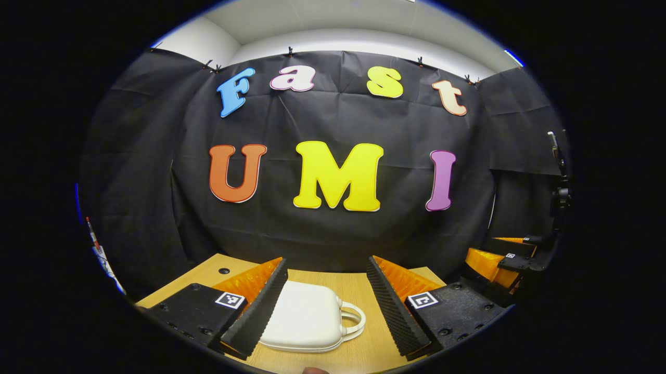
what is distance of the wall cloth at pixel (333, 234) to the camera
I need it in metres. ~0.666 m.
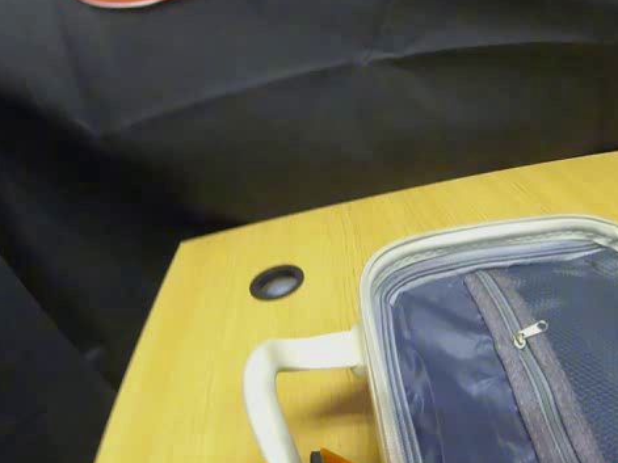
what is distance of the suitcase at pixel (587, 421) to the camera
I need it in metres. ~0.149 m.
